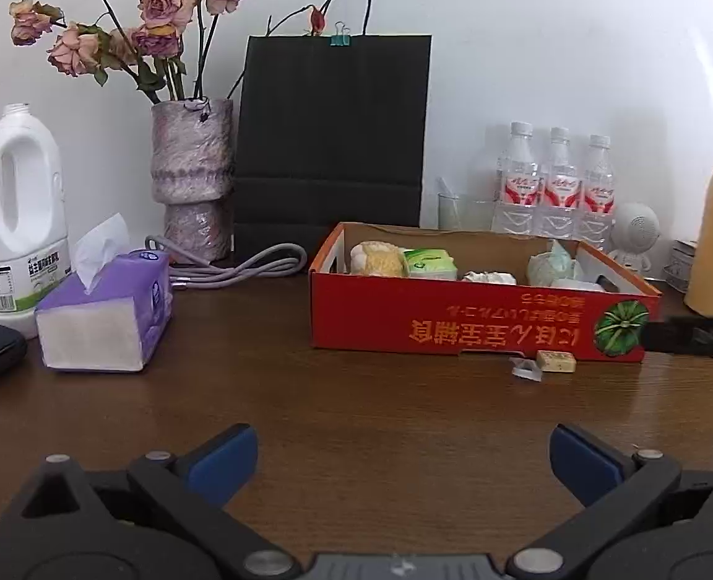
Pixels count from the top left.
Q: Is the gap between the camera and the spot at pixel (696, 359) smaller than 90 centimeters? Answer in JSON.
A: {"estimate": true}
Q: Let me check the distance from the spot at pixel (307, 443) to the spot at pixel (421, 75). [cm] Answer in JSON.
A: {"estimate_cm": 46}
Q: How far does the camera sit from the spot at pixel (679, 305)? [cm] Answer in JSON.
A: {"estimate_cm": 55}
Q: If I'm looking through this camera, how far away is the spot at pixel (421, 75)? [cm] Answer in JSON.
A: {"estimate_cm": 53}
Q: Report the point-to-point distance between the spot at pixel (696, 359) and the spot at pixel (528, 409). [cm] Answer in JSON.
A: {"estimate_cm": 24}
Q: how much further back is the spot at pixel (205, 302) compared to the spot at pixel (528, 409)
[cm] Answer in JSON.
A: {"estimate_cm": 19}
